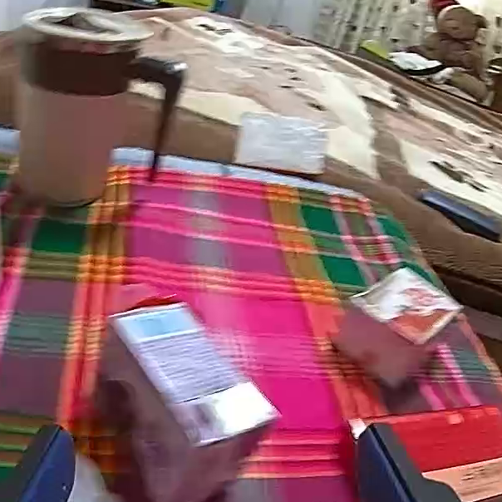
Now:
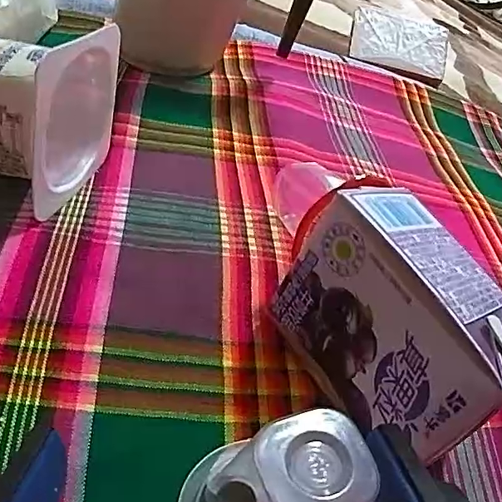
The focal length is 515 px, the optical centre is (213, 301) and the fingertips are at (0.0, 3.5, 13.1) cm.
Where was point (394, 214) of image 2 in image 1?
[154, 327]
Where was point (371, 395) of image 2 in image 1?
[143, 454]
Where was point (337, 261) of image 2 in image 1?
[113, 364]
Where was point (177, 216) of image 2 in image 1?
[41, 330]
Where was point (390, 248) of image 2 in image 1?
[132, 355]
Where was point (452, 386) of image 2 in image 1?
[173, 446]
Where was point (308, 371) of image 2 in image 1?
[115, 437]
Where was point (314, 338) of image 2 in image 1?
[115, 414]
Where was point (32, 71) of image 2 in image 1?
out of view
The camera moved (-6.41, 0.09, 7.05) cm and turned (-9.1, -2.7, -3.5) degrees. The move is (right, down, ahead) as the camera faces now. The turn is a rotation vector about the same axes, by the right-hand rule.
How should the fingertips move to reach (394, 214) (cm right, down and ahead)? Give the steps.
Same point in image 1: (154, 327)
Lens distortion: large, but it mostly cancels out here
Corrected for the turn = (154, 327) rotated by (9.1, 2.7, 3.5) degrees = (179, 242)
Shift in x = 179 − 394 = -215 px
Pixels from centre = 179 − 213 = -34 px
Depth = (focal length × move right − pixels from centre × move ahead) / shift = (515 × (-6.41) − (-34) × 7.05) / (-215) = (-3301.15 − (-239.7)) / (-215) = -3061.45 / (-215) = 14.2 cm
Right of the camera ≈ 5.3 cm
Down from the camera ≈ -2.5 cm
Offset = (right, down, depth) − fingertips = (5.3, -2.5, 14.2) − (0.0, 3.5, 13.1) = (5.3, -6.0, 1.1) cm
Between the fingers? no
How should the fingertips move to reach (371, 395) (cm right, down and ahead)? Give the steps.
Same point in image 1: (143, 454)
Lens distortion: small
Corrected for the turn = (143, 454) rotated by (9.1, 2.7, 3.5) degrees = (163, 364)
Shift in x = 163 − 371 = -208 px
Pixels from centre = 163 − 213 = -50 px
Depth = (focal length × move right − pixels from centre × move ahead) / shift = (515 × (-6.41) − (-50) × 7.05) / (-208) = (-3301.15 − (-352.5)) / (-208) = -2948.65 / (-208) = 14.2 cm
Right of the camera ≈ 4.6 cm
Down from the camera ≈ 2.7 cm
Offset = (right, down, depth) − fingertips = (4.6, 2.7, 14.2) − (0.0, 3.5, 13.1) = (4.6, -0.8, 1.1) cm
Between the fingers? maybe
